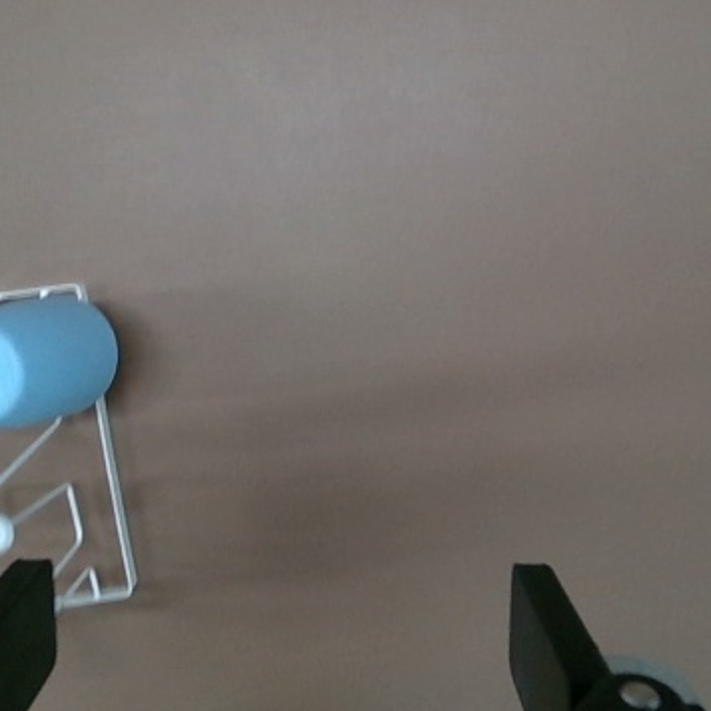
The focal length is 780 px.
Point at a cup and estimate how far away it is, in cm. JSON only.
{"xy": [20, 364], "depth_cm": 39.8}
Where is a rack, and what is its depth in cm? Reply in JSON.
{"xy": [108, 496], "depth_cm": 55.8}
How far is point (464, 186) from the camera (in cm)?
53.9
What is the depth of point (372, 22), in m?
0.530
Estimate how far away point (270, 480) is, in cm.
55.7
